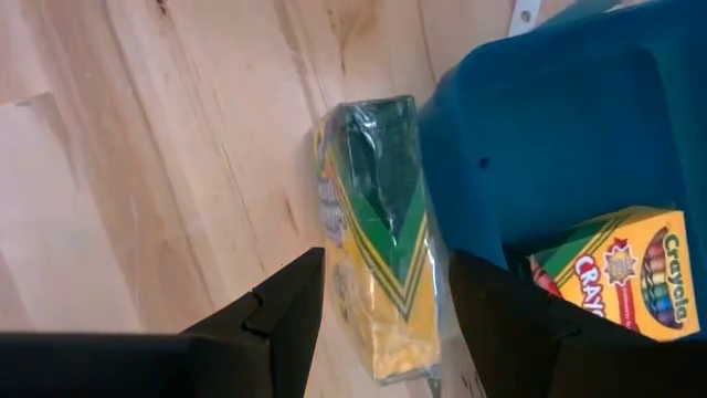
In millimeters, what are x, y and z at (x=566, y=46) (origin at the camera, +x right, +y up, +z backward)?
(125, 90, -208)

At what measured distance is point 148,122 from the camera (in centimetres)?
17.5

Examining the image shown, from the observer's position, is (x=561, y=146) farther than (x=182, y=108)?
Yes

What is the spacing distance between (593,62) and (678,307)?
0.493 feet

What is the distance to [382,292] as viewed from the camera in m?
0.125

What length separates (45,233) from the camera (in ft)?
0.552

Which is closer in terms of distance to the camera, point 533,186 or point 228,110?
point 228,110

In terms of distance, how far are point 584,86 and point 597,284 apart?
0.119m

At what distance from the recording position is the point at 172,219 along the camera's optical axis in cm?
17.8

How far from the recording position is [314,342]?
0.093 m

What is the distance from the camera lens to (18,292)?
0.548 feet

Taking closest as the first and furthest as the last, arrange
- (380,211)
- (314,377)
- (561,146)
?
(380,211) < (314,377) < (561,146)

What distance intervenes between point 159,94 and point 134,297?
0.101m

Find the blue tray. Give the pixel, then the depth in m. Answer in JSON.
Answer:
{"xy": [552, 132], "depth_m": 0.215}

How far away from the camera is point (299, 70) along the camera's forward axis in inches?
7.36

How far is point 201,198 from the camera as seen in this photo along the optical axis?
18.0 cm

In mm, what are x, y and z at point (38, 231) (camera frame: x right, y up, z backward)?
(-149, -15, -168)

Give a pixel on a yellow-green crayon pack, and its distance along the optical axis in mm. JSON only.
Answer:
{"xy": [376, 254], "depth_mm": 124}

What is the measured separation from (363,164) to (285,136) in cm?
7.6
